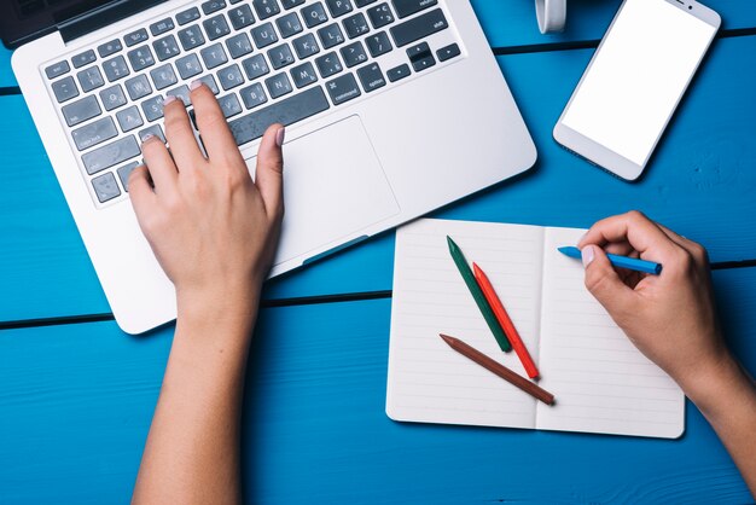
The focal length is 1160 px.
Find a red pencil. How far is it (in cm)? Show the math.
Location: (505, 321)
Endpoints: (472, 263), (535, 377)
Size in the image = sqrt((535 - 472)^2 + (377 - 263)^2) = 130 px
Physical size: about 9.1 cm
Depth = focal length * physical size / size in the image = 1160 * 9.1 / 130 = 81.2 cm
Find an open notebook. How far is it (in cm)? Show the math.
Location: (541, 324)
Endpoints: (394, 280), (684, 418)
Size in the image = sqrt((684 - 394)^2 + (418 - 280)^2) = 321 px
Physical size: about 22.6 cm
Depth = focal length * physical size / size in the image = 1160 * 22.6 / 321 = 81.7 cm
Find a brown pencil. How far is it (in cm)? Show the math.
Location: (499, 370)
Endpoints: (438, 334), (553, 402)
Size in the image = sqrt((553 - 438)^2 + (402 - 334)^2) = 134 px
Physical size: about 9.3 cm
Depth = focal length * physical size / size in the image = 1160 * 9.3 / 134 = 80.5 cm
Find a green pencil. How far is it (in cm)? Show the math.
Location: (478, 295)
Endpoints: (447, 236), (507, 352)
Size in the image = sqrt((507 - 447)^2 + (352 - 236)^2) = 131 px
Physical size: about 9.2 cm
Depth = focal length * physical size / size in the image = 1160 * 9.2 / 131 = 81.5 cm
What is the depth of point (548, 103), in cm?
84.4
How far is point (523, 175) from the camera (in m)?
0.835
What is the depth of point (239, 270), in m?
0.786
